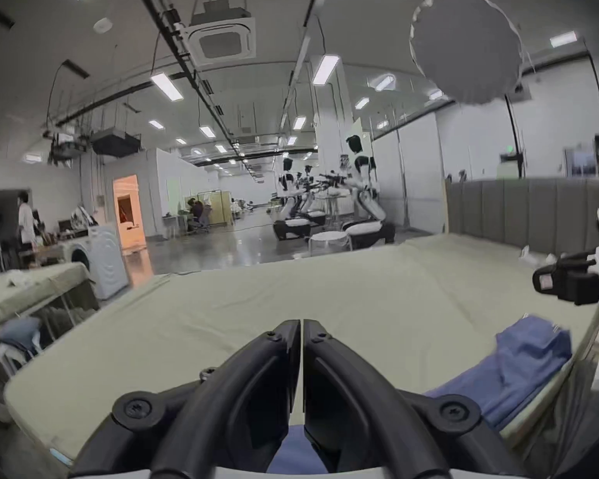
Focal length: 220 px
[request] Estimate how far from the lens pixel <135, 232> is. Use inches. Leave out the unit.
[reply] 256.9
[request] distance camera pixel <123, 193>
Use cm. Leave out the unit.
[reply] 618.7
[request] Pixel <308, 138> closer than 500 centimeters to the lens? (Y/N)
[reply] N
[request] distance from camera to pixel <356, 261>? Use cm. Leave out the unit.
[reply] 106.1
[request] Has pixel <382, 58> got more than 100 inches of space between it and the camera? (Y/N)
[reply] Y
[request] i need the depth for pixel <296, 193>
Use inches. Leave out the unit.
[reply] 158.7
